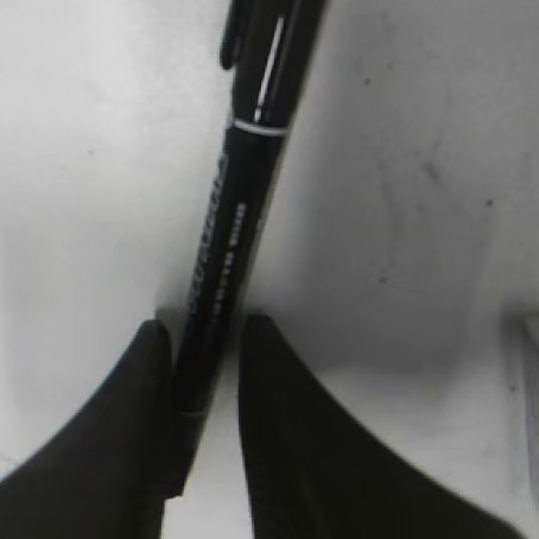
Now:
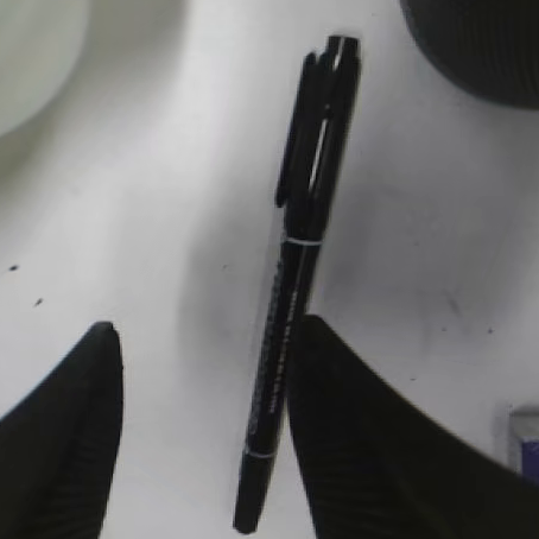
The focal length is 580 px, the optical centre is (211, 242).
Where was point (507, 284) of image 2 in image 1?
[514, 125]
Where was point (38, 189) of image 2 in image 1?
out of view
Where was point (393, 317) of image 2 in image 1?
[344, 198]
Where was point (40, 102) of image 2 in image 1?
out of view
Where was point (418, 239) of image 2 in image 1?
[371, 70]
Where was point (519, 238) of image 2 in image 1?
[531, 46]
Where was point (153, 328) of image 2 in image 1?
[11, 252]
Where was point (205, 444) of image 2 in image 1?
hidden
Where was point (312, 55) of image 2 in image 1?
out of view
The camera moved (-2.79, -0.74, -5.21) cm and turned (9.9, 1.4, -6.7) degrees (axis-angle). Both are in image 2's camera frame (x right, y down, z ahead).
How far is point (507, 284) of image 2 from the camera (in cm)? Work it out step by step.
Same point in image 1: (514, 125)
Lens distortion: small
Corrected for the turn = (514, 125) rotated by (-9.9, -1.4, 6.7) degrees = (498, 261)
Parallax in y = 261 − 284 = -23 px
Pixels from centre = 261 − 242 = 19 px
Depth = (focal length × move down − pixels from centre × move ahead) ÷ parallax = (580 × (-0.74) − 19 × (-5.21)) ÷ (-23) = (-429.2 − (-98.99)) ÷ (-23) = -330.21 ÷ (-23) = 14.4 cm
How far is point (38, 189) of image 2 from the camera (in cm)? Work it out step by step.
Same point in image 1: out of view, so can't triangulate
Depth by eye ≈ 16.4 cm
